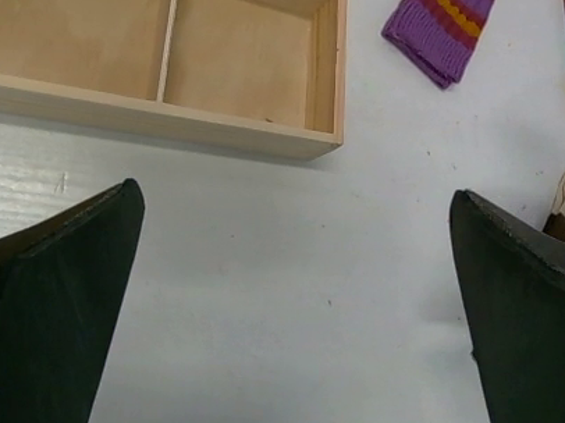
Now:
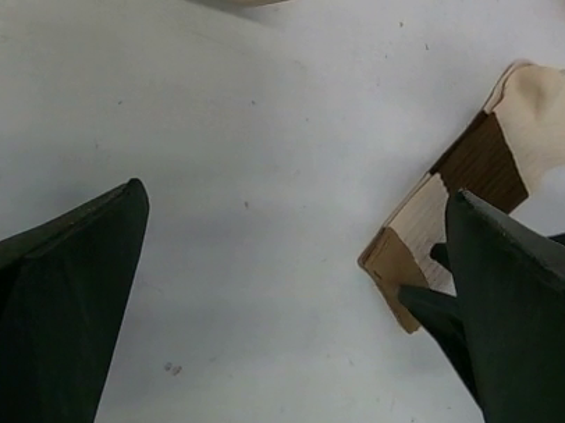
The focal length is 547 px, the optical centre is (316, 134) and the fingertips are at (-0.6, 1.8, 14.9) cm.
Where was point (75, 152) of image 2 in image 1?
[208, 272]
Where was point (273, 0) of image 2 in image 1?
[323, 152]
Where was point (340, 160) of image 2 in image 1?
[398, 262]
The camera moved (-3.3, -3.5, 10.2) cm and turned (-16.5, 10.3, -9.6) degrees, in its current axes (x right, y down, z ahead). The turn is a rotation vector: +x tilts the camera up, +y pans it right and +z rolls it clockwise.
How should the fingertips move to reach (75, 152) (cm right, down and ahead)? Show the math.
Match in image 1: (208, 272)
Lens distortion: small
Corrected for the turn = (208, 272) rotated by (16.5, -10.3, 9.6) degrees = (96, 86)
Disparity in y = 86 − 152 = -66 px
Pixels from centre = 86 − 134 = -48 px
Depth = (focal length × move down − pixels from centre × move ahead) / disparity = (547 × (-3.5) − (-48) × 10.2) / (-66) = (-1914.5 − (-489.6)) / (-66) = -1424.9 / (-66) = 21.6 cm
Right of the camera = (x − centre x) × depth / focal length = (75 − 316) × 21.6 / 547 = -9.5 cm
Down from the camera = (y − centre y) × depth / focal length = (152 − 134) × 21.6 / 547 = 0.7 cm
From the fingertips = (right, down, depth) − fingertips = (-9.5, 0.7, 21.6) − (-0.6, 1.8, 14.9) = (-8.9, -1.1, 6.7) cm
Between the fingers? no
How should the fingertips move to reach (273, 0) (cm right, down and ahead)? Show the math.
Match in image 1: (323, 152)
Lens distortion: small
Corrected for the turn = (323, 152) rotated by (16.5, -10.3, 9.6) degrees = (233, -17)
Disparity in x = 233 − 273 = -40 px
Pixels from centre = 233 − 316 = -83 px
Depth = (focal length × move right − pixels from centre × move ahead) / disparity = (547 × (-3.3) − (-83) × 10.2) / (-40) = (-1805.1 − (-846.6)) / (-40) = -958.5 / (-40) = 24.0 cm
Right of the camera = (x − centre x) × depth / focal length = (273 − 316) × 24.0 / 547 = -1.9 cm
Down from the camera = (y − centre y) × depth / focal length = (0 − 134) × 24.0 / 547 = -5.9 cm
From the fingertips = (right, down, depth) − fingertips = (-1.9, -5.9, 24.0) − (-0.6, 1.8, 14.9) = (-1.3, -7.7, 9.1) cm
Between the fingers? no
